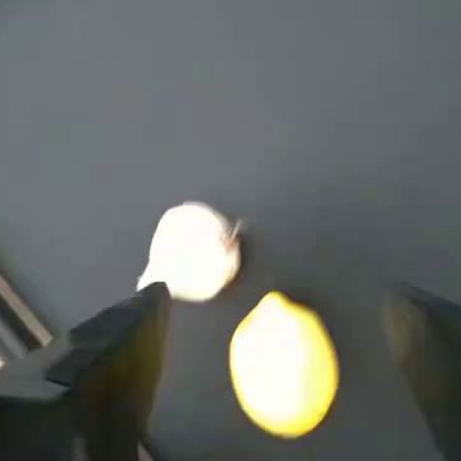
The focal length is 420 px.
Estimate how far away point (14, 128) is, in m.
0.269
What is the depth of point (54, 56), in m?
0.261
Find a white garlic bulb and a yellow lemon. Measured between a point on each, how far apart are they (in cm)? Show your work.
White garlic bulb: pixel (194, 251), depth ≈ 21.6 cm
Yellow lemon: pixel (284, 365), depth ≈ 20.7 cm
Gap in the image plane ≈ 7.3 cm
Depth gap = 21.6 - 20.7 = 0.9 cm
Distance = √(gap in the image plane² + depth gap²) = √(7.3² + 0.9²) = 7.4 cm
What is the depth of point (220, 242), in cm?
22.1
